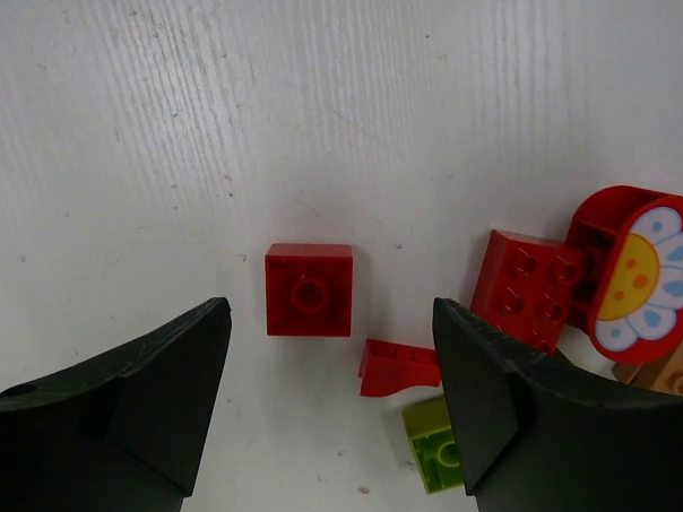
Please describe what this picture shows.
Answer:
The picture shows several toy building bricks, mostly red, lying on a pale surface beneath the dark fingers of a gripper.
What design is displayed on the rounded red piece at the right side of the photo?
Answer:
A flower with a yellow centre
Quick one: depth of the small red brick near (309, 289) (m)?
Answer:
0.166 m
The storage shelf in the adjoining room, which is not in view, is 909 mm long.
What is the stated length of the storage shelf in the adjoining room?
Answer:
909 mm
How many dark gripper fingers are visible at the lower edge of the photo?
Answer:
There are two gripper fingers visible.
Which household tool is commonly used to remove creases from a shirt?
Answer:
A clothes iron
